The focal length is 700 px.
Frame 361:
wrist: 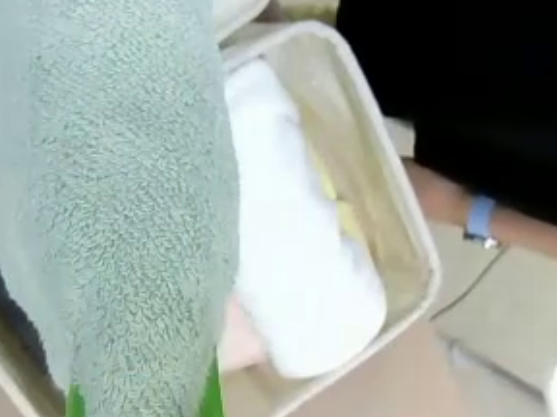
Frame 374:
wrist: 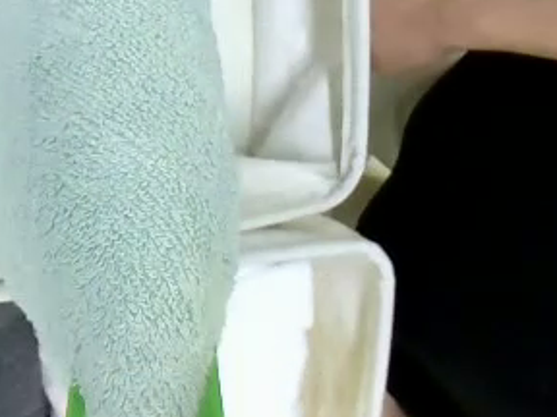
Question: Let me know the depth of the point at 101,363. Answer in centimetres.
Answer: Approximately 11.0 cm.

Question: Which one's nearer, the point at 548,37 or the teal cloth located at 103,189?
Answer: The teal cloth located at 103,189 is closer to the camera.

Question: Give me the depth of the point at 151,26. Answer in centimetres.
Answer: Somewhere near 13.3 cm.

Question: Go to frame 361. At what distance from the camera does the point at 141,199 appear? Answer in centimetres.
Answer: 12.3 cm.

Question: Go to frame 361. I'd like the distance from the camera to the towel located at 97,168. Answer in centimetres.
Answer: I'd estimate 12.4 cm.

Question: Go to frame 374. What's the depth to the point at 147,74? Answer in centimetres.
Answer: Approximately 12.9 cm.

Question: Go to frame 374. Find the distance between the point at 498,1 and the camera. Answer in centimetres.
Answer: Somewhere near 49.2 cm.

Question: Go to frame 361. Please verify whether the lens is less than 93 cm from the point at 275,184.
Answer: Yes.

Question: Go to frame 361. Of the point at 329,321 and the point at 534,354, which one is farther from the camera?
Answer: That would be the point at 534,354.

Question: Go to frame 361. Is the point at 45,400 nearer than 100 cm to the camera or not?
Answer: Yes.

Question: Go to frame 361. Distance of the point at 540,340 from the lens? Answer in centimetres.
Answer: It's about 216.8 cm away.

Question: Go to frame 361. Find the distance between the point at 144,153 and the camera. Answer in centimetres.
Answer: About 12.6 cm.

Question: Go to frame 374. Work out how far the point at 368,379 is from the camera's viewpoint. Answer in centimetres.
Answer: Somewhere near 42.7 cm.

